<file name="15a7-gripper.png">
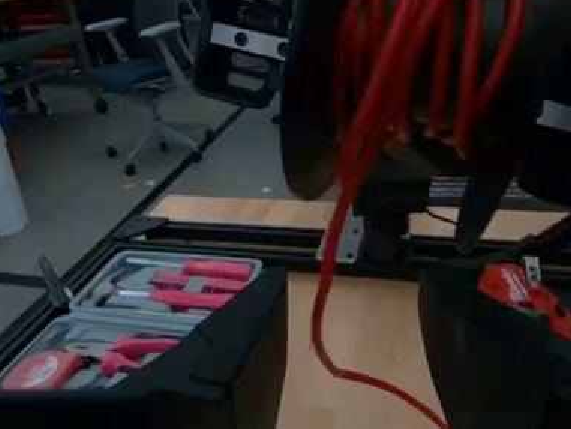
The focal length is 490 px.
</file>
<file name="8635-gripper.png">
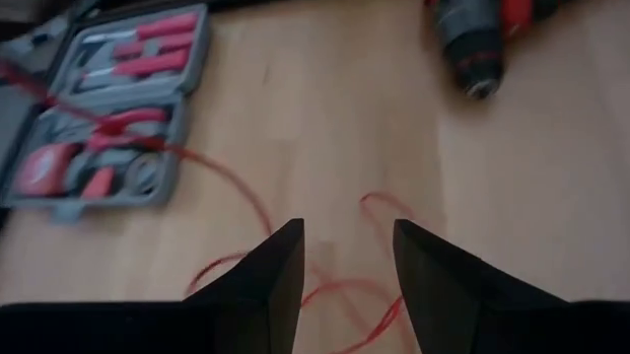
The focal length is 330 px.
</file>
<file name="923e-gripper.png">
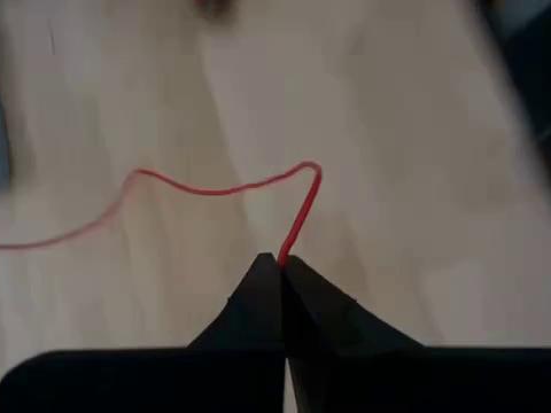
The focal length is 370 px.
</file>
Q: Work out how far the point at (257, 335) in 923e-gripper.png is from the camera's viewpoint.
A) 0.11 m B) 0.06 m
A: B) 0.06 m
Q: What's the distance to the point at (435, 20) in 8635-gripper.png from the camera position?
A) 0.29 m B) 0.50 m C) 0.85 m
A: A) 0.29 m
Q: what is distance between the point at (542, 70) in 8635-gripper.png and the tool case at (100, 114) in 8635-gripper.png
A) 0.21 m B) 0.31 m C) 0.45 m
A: C) 0.45 m
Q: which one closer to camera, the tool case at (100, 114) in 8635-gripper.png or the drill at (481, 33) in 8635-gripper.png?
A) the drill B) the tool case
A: A) the drill
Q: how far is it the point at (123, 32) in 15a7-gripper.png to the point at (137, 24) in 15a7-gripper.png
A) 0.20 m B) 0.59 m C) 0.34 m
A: C) 0.34 m
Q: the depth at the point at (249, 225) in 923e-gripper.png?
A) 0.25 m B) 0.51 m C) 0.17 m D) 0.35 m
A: D) 0.35 m
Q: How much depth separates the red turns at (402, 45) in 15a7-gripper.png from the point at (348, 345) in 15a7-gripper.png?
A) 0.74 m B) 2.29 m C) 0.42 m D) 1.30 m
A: C) 0.42 m
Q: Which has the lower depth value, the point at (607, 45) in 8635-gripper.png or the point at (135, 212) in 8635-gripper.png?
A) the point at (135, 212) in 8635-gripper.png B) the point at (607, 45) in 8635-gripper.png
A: B) the point at (607, 45) in 8635-gripper.png
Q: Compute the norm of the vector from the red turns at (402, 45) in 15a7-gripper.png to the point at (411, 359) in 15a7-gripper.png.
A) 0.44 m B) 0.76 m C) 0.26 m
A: A) 0.44 m
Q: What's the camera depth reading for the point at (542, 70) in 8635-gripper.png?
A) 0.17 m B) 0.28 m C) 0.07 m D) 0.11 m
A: B) 0.28 m
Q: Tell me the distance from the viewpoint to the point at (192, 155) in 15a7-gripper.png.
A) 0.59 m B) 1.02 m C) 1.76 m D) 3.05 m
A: D) 3.05 m
